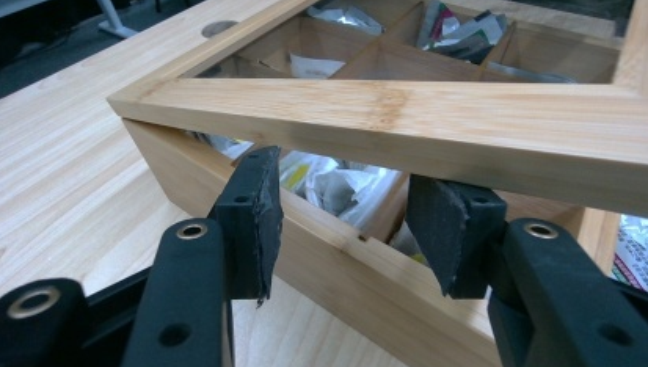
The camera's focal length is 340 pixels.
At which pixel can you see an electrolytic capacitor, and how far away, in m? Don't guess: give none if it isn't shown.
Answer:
none
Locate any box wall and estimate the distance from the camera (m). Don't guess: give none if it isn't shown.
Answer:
<342, 270>, 0.14 m
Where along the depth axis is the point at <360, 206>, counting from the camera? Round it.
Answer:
Roughly 0.16 m.
